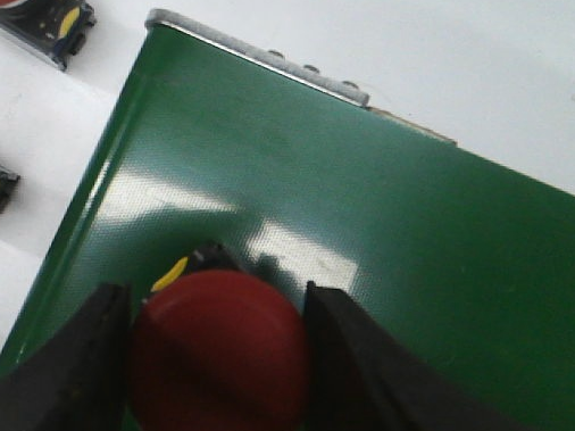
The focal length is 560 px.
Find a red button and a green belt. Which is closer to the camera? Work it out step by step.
Red button: pixel (218, 375), depth: about 10.9 cm
Green belt: pixel (390, 232), depth: about 18.0 cm
Comparison: 10.9 < 18.0
Answer: red button
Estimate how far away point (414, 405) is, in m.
0.076
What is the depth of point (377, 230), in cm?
18.0
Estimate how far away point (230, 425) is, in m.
0.108
